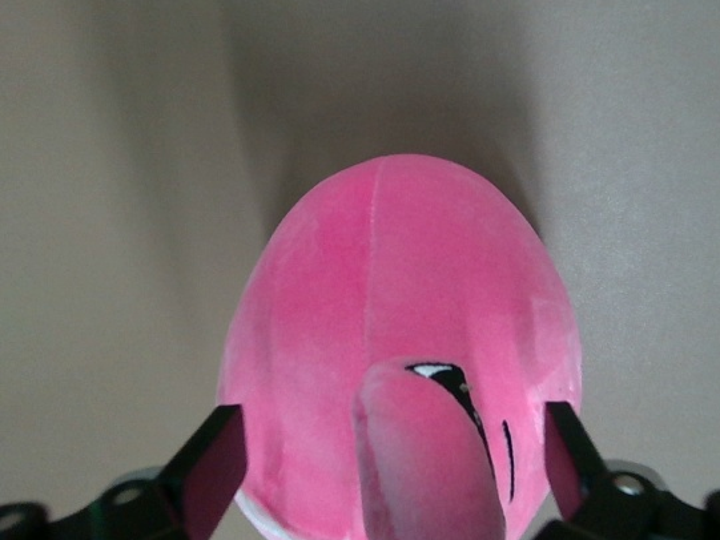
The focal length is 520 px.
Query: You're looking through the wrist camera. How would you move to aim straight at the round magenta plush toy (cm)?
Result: 0.3 to the right / 2.6 up
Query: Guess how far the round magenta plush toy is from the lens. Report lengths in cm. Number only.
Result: 15.6
